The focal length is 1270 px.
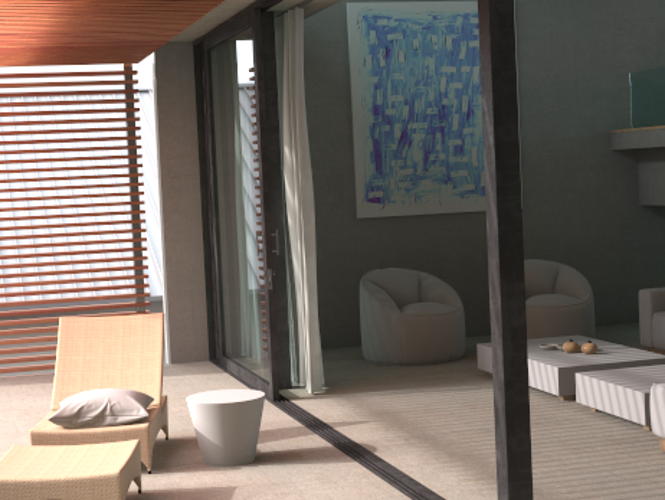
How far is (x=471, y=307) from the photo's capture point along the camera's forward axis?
12601mm

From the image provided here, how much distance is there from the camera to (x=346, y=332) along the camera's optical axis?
482 inches

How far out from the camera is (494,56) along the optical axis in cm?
566

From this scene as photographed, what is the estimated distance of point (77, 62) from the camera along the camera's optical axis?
1116 centimetres

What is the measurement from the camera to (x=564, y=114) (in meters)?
12.8

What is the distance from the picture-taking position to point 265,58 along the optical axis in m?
9.83

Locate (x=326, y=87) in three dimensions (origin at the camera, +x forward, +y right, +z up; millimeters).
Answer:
(12081, -63, 1547)

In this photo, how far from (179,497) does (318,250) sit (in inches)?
218

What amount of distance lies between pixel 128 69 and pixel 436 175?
3.13 meters

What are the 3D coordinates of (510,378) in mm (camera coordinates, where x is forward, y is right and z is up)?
(5745, 797, -575)

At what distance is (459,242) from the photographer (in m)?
12.5

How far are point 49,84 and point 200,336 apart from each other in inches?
106

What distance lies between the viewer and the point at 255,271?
9.87 meters

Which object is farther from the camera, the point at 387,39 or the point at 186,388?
the point at 387,39

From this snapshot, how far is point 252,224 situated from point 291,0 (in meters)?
1.75

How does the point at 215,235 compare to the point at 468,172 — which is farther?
the point at 468,172

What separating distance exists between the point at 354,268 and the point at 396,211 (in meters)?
0.69

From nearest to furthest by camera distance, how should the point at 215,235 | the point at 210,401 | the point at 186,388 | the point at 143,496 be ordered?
the point at 143,496 → the point at 210,401 → the point at 186,388 → the point at 215,235

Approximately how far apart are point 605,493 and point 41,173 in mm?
12267

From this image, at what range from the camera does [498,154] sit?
18.6 ft

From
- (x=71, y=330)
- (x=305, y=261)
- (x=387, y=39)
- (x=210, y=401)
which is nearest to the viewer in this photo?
(x=210, y=401)

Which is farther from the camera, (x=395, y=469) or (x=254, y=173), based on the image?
(x=254, y=173)

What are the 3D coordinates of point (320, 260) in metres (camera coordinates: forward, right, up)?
(12.14, -0.12, -0.10)
